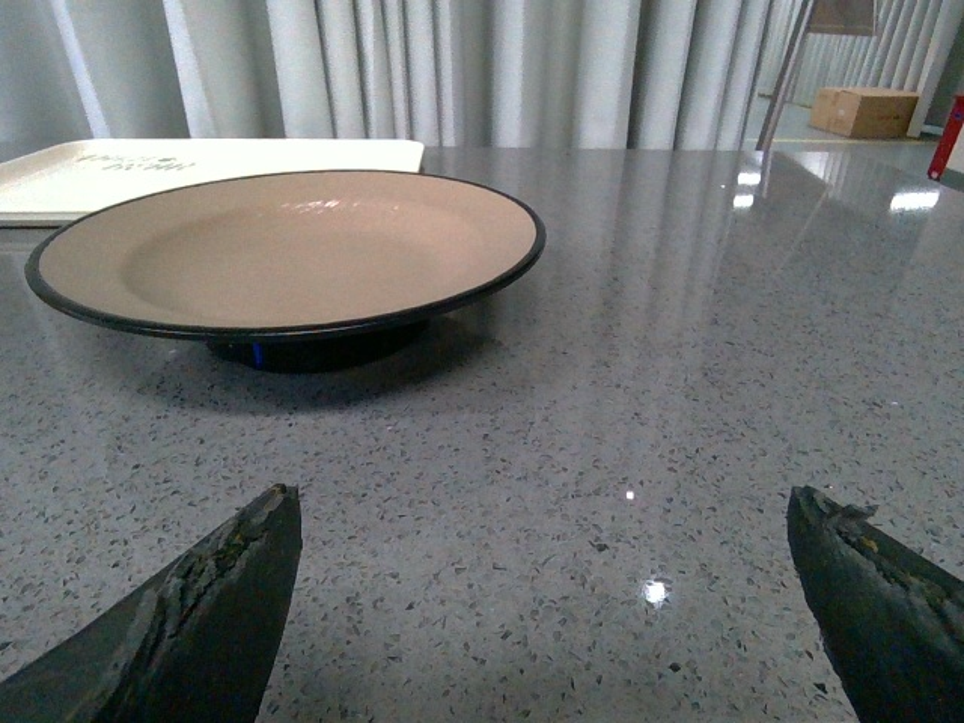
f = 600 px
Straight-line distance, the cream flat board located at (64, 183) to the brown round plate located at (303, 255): 36.1 cm.
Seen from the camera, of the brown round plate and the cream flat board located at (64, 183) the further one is the cream flat board.
